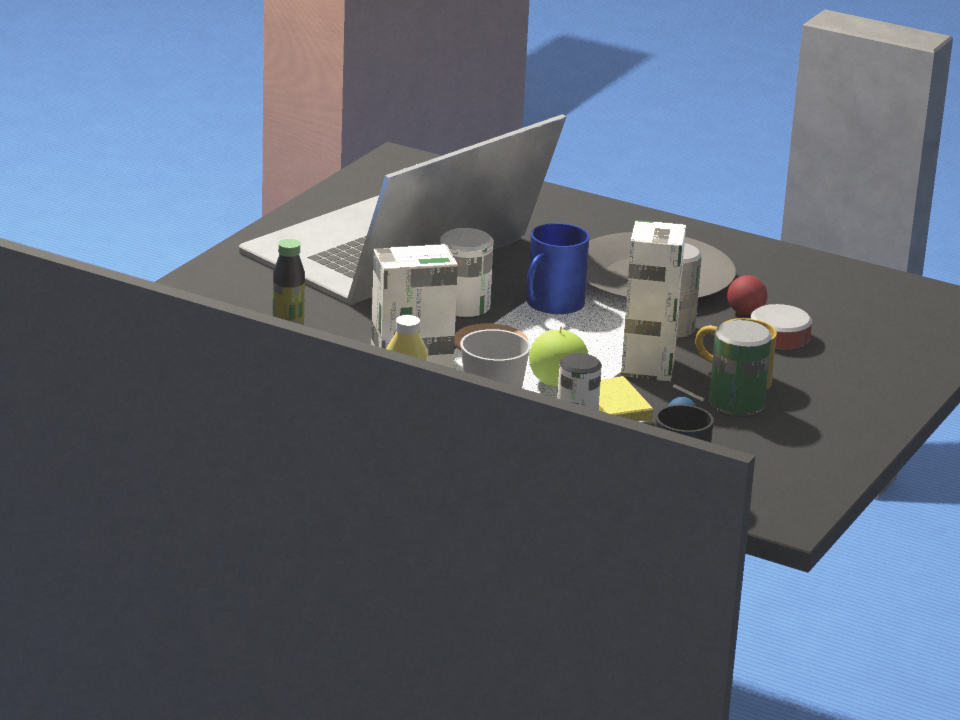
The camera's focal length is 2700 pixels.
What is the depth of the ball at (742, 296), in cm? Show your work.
Real size ≈ 5.5 cm
Endpoints: (730, 305), (763, 284)
Size in pixels = √((763 - 730)² + (305 - 284)²) = 39 px
Depth = focal length · real size / size in pixels = 2700 · 5.5 / 39 = 380.8 cm
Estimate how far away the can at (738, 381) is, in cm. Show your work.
Real size ≈ 12.8 cm
Endpoints: (735, 416), (744, 320)
Size in pixels = √((744 - 735)² + (416 - 320)²) = 96 px
Depth = focal length · real size / size in pixels = 2700 · 12.8 / 96 = 360.0 cm
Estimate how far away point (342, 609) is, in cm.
329.0
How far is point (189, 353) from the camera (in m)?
3.256
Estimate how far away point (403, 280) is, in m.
3.554
